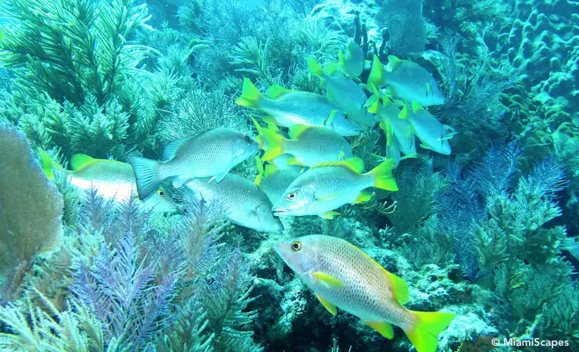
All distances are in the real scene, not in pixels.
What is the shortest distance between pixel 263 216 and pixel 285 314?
2.78 feet

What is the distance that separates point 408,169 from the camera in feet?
14.9

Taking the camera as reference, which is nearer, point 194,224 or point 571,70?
point 194,224

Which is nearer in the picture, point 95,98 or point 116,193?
point 116,193

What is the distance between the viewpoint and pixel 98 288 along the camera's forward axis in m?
1.49

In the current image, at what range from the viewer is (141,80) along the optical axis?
19.0 feet

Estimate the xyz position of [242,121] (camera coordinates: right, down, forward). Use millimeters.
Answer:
(-717, -824, 4543)

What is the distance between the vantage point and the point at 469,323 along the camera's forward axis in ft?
8.09

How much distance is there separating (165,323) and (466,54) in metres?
10.00

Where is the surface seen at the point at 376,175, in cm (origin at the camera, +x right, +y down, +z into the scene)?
(75, 0, 258)

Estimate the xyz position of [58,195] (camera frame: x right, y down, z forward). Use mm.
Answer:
(-1443, 124, 1871)

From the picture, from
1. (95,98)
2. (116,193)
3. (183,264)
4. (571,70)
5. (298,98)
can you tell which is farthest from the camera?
(571,70)

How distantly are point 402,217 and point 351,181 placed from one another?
69.6 inches

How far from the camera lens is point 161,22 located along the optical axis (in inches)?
584

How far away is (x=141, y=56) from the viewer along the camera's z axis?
513 cm

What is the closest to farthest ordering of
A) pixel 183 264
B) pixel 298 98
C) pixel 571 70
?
pixel 183 264
pixel 298 98
pixel 571 70

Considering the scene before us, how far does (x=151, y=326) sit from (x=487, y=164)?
4.83 m

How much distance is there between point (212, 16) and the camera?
10.0 metres

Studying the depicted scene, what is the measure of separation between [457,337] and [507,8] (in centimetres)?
1442

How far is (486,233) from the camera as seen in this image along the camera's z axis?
10.7ft

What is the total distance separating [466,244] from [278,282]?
221 cm

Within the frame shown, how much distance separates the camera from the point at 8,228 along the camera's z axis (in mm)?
1734
